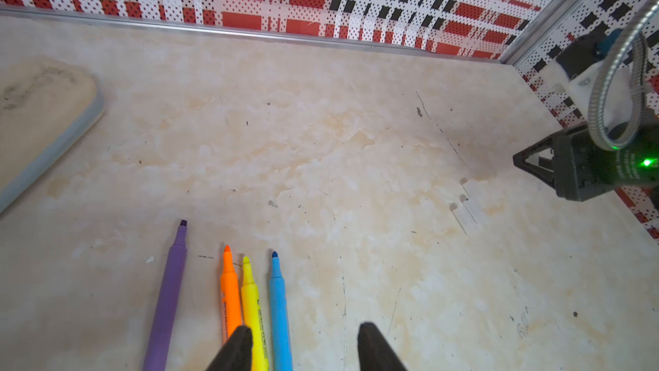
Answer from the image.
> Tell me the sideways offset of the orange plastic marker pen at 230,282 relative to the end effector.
0.065 metres to the left, more or less.
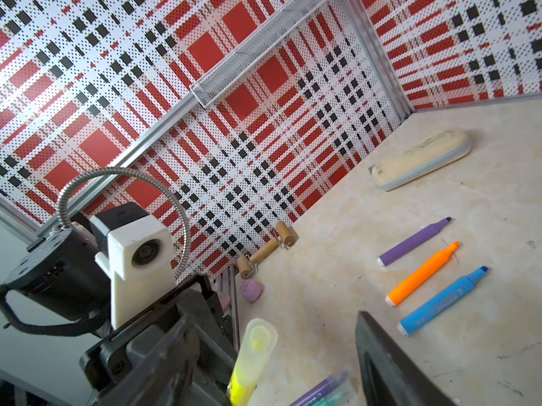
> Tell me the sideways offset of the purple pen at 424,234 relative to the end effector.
0.224 metres to the right, more or less.
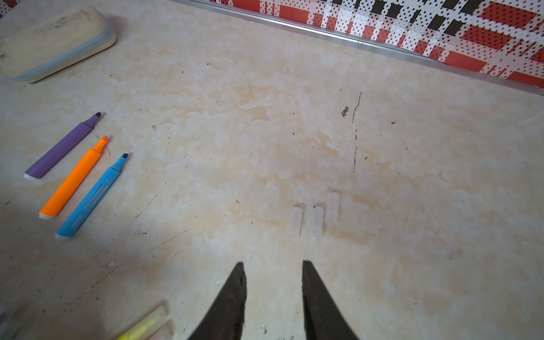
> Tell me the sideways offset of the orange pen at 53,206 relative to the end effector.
0.292 metres to the left, more or less.
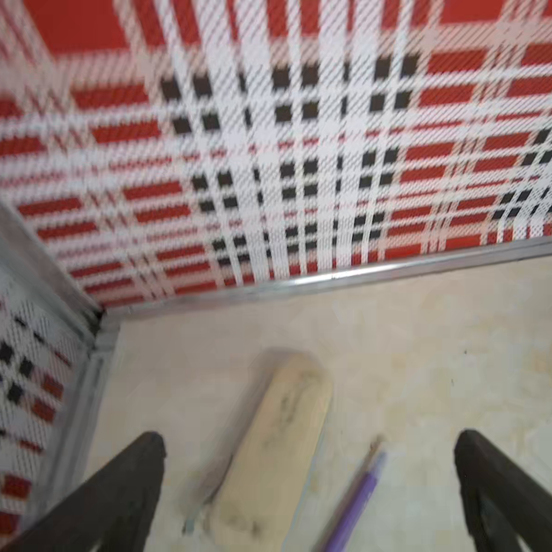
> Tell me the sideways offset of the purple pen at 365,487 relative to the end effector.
0.058 metres to the right, more or less.
